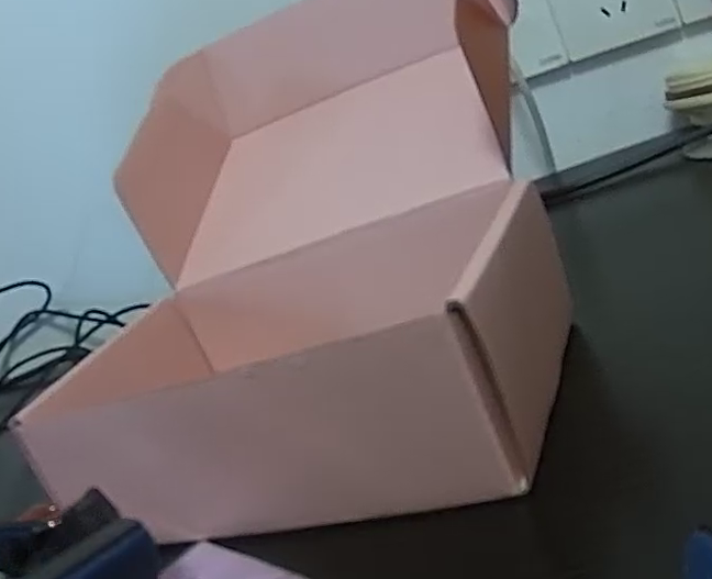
### What's the z-distance of the white wall socket at pixel x=603, y=1 from the camera?
I'd say 519 mm.

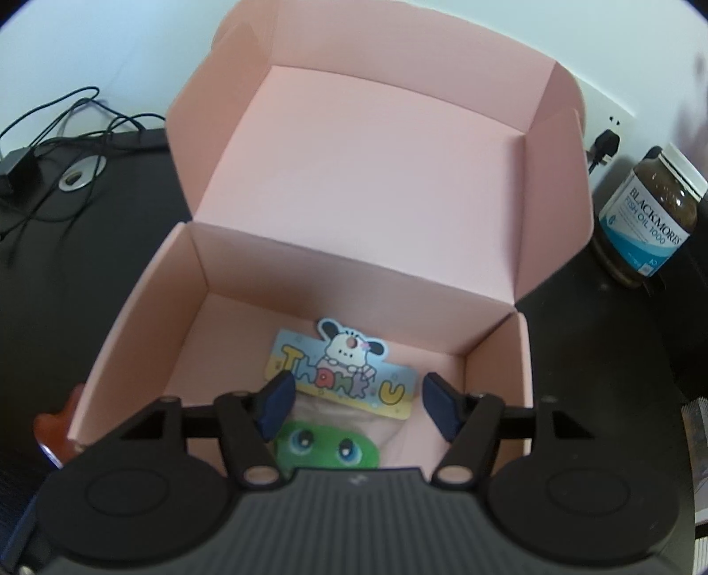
### What's the z-distance of the spot at pixel x=132, y=165 from the camera?
I'd say 246 mm.

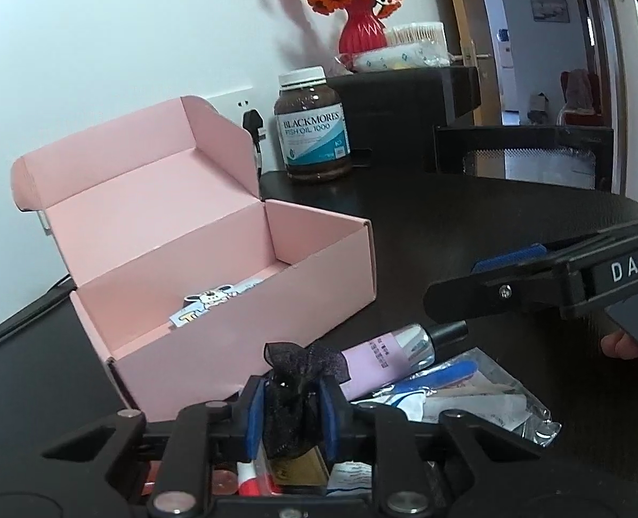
### What's the z-distance of the pink cardboard box at pixel x=248, y=328 from the camera?
I'd say 206 mm.

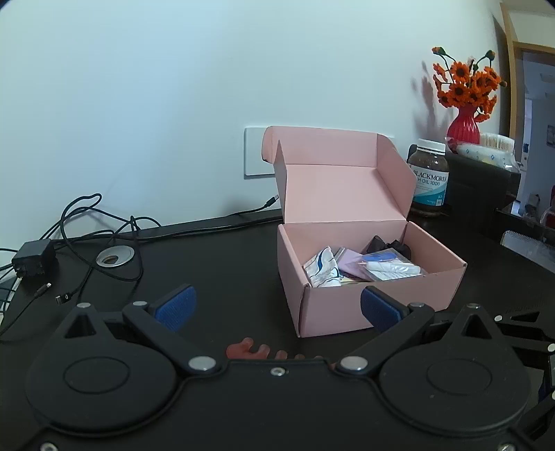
### What's the z-distance of the open pink cardboard box at pixel x=341, y=307 from the camera?
I'd say 200 mm.

